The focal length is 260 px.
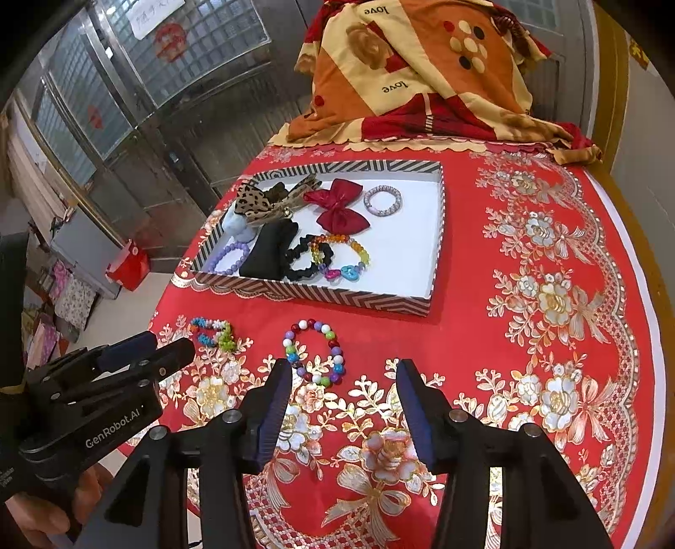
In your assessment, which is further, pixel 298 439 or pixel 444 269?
pixel 444 269

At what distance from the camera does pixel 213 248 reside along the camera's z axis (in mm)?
368

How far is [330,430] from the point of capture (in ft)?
0.71

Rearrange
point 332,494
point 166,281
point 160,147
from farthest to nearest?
point 166,281 > point 160,147 > point 332,494

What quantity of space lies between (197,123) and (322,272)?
1.02 meters

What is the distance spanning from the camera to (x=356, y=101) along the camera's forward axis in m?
0.46

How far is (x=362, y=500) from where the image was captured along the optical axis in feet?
0.57

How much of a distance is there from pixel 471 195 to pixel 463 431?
13.68 inches

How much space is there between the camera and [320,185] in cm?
40.2

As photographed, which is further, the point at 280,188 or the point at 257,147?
the point at 257,147

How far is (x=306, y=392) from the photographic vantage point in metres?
0.24

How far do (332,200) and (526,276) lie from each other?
26.6cm

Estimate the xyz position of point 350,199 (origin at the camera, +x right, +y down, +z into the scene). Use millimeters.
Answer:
(15, -142, 348)

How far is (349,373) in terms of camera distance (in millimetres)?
240

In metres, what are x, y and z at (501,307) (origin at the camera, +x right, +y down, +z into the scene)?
(0.165, 0.008, 0.230)

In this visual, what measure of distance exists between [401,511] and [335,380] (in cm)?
13.7

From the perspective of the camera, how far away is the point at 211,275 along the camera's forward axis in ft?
1.04

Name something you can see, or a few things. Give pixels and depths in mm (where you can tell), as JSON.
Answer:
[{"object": "round multicolour bead bracelet", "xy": [314, 352]}, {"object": "star-bead bracelet", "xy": [212, 332]}, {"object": "striped tray", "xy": [320, 291], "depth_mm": 258}, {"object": "cloth", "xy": [548, 295], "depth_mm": 218}]
